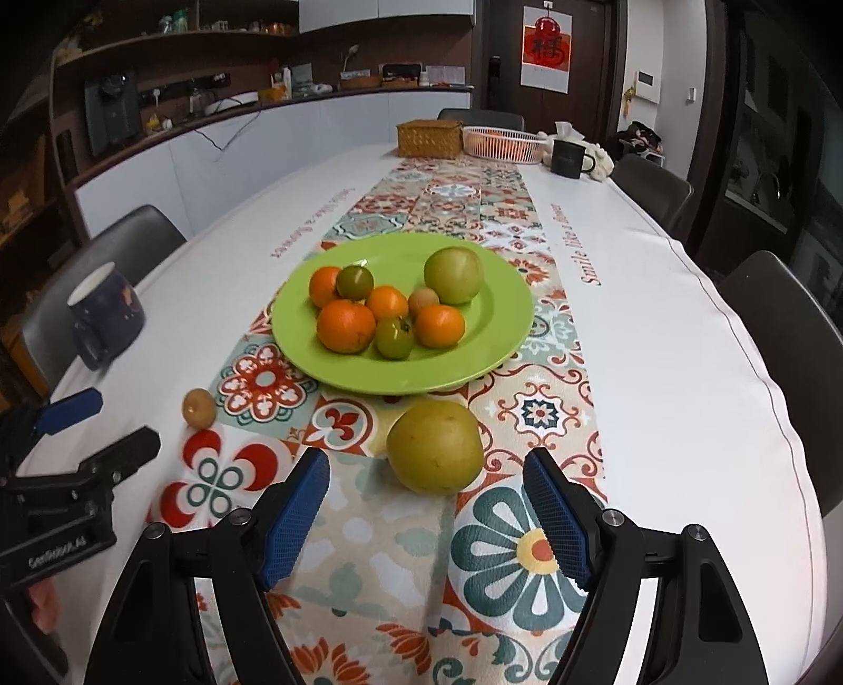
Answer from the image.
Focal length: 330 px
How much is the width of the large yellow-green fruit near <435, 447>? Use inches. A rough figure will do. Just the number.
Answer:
2
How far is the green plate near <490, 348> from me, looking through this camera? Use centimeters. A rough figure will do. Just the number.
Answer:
22
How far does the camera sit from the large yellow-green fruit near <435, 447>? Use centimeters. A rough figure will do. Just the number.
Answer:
14
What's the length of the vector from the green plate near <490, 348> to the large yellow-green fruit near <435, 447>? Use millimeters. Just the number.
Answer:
101
